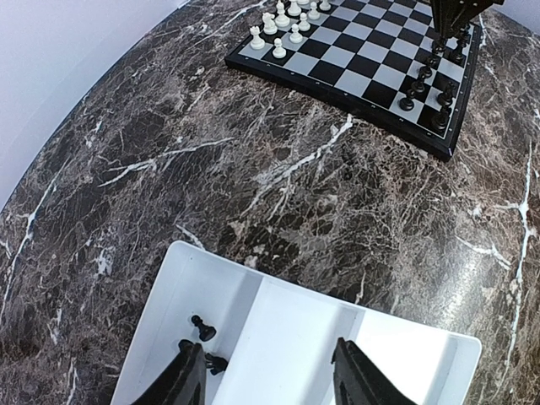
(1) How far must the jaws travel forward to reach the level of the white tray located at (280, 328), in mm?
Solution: 99 mm
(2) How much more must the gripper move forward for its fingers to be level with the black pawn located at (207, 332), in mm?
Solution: 95 mm
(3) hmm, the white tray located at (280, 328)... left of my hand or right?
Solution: Right
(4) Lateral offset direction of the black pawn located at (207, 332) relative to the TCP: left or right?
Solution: Left
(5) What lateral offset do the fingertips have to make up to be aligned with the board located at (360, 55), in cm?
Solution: Right by 11.0 cm
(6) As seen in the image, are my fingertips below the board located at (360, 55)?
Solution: Yes
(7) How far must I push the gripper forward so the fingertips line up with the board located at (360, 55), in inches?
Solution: 11.0 in
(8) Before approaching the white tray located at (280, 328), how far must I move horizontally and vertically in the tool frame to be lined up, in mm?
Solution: Right by 11 mm / down by 97 mm
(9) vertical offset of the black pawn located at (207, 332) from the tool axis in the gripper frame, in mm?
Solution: Down by 100 mm
